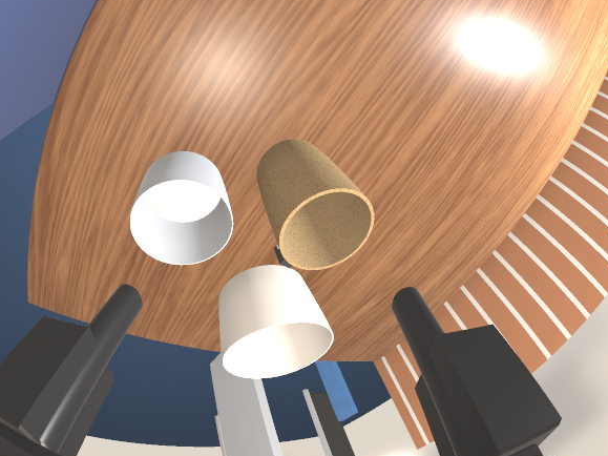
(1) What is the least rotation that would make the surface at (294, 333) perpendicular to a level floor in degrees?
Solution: 5°
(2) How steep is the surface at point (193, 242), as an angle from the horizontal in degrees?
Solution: 87°
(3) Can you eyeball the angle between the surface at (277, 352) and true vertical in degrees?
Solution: 4°
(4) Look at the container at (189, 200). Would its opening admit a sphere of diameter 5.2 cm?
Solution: yep
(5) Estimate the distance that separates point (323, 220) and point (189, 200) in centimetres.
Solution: 13.5 cm
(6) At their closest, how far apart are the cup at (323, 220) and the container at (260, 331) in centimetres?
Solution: 8.4 cm
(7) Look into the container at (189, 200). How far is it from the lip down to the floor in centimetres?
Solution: 6.0 cm
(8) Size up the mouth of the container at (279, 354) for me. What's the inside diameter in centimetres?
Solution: 13.4 cm
